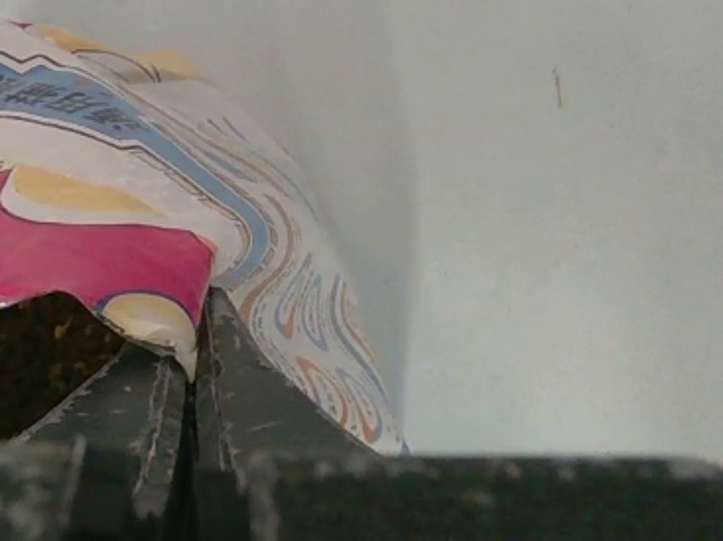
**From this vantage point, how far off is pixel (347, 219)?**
46.6 cm

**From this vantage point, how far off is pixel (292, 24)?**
50.9 cm

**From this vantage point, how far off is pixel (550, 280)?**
46.3 cm

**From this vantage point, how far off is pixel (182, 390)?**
9.7 cm

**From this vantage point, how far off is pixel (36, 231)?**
12.3 cm

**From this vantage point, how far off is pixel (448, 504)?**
3.6 cm

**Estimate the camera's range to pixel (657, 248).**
47.5 cm

